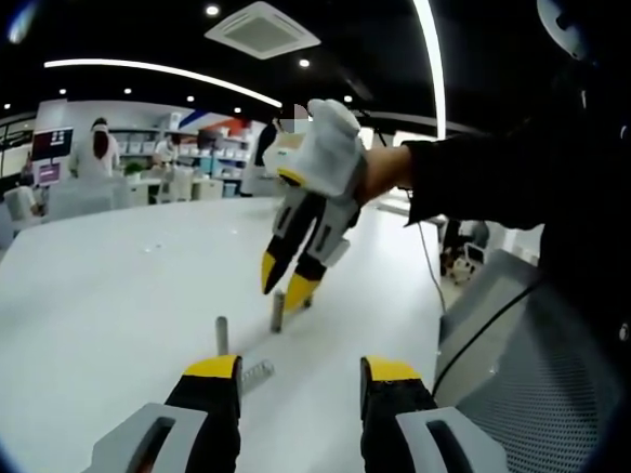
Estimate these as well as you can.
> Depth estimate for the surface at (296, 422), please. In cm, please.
14.7 cm
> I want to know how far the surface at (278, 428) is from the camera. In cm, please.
13.9 cm
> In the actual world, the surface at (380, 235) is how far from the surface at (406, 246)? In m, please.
0.148 m
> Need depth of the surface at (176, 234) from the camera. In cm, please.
56.3 cm
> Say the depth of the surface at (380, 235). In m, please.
0.964 m
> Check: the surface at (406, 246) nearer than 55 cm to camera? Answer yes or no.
No
